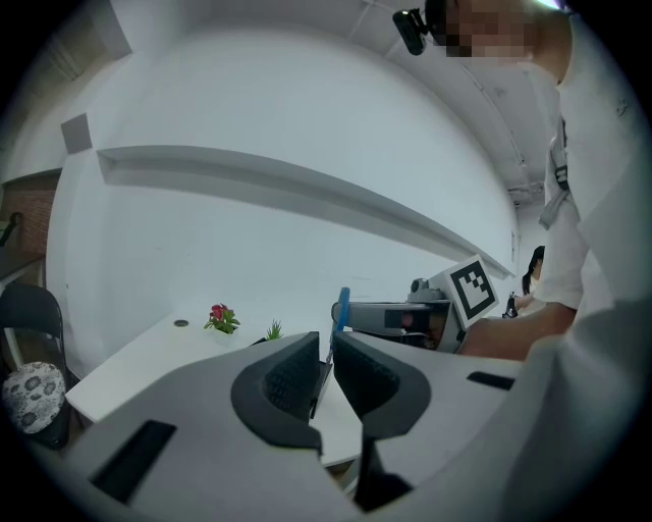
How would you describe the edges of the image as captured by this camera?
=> The corners are darkened and the scene is curved by strong wide-angle distortion.
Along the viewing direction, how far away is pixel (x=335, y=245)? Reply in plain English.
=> 756 millimetres from the camera.
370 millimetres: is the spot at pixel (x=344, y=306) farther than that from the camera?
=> No.
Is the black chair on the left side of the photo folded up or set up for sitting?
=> The chair is unfolded and set up for sitting.
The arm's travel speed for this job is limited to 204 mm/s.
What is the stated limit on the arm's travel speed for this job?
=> 204 mm/s
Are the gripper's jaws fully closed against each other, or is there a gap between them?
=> Partly open, with a gap
